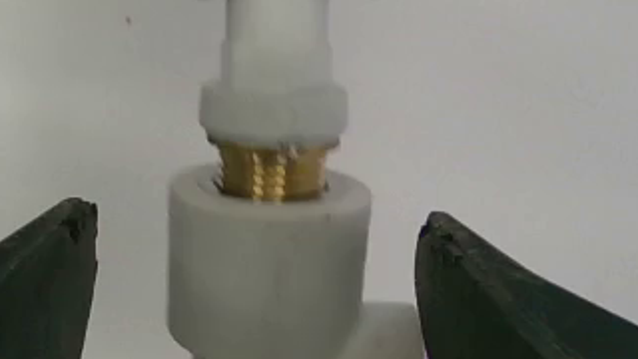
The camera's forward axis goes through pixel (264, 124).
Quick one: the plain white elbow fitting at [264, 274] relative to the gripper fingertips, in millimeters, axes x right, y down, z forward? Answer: (3, 7, -16)
